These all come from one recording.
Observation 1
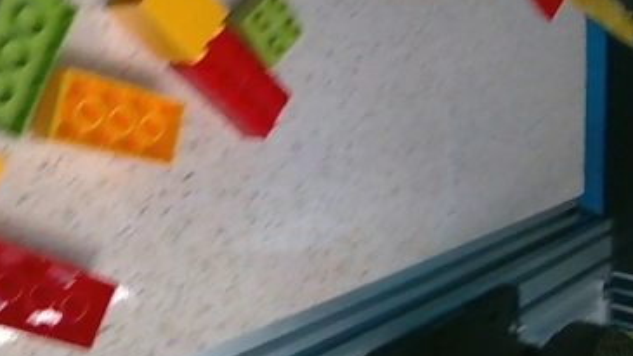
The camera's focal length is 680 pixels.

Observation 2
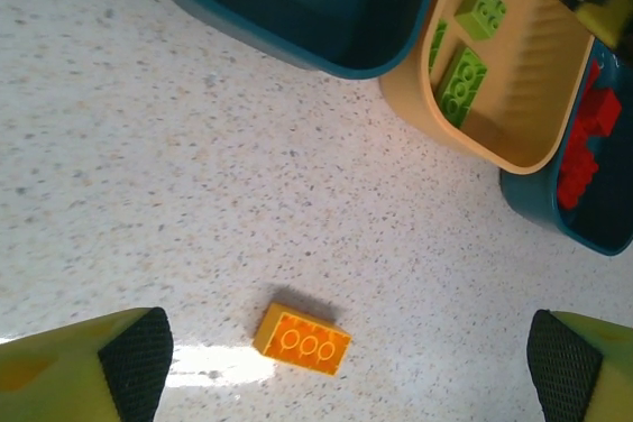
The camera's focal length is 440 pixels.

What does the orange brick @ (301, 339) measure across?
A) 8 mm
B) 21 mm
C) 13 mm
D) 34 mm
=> D
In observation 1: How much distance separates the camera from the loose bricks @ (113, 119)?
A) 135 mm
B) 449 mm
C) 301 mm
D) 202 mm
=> C
